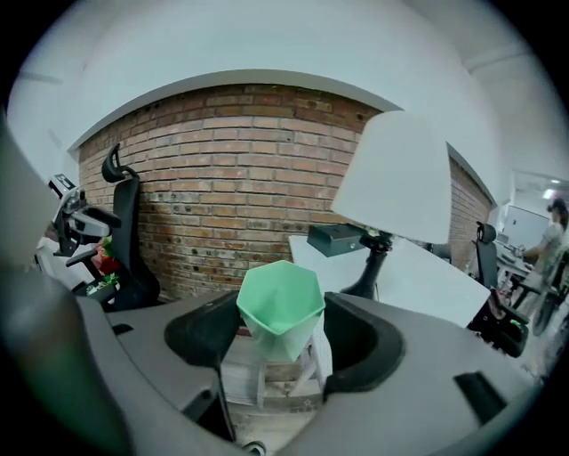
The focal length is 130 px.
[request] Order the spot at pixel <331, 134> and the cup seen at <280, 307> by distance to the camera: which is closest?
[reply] The cup seen at <280, 307>.
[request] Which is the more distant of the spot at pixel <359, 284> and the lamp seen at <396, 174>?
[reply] The spot at pixel <359, 284>.
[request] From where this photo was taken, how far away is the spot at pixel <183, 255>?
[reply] 68.1 centimetres.
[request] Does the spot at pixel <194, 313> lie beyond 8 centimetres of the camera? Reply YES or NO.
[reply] NO.
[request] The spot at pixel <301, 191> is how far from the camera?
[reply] 61.2 centimetres.
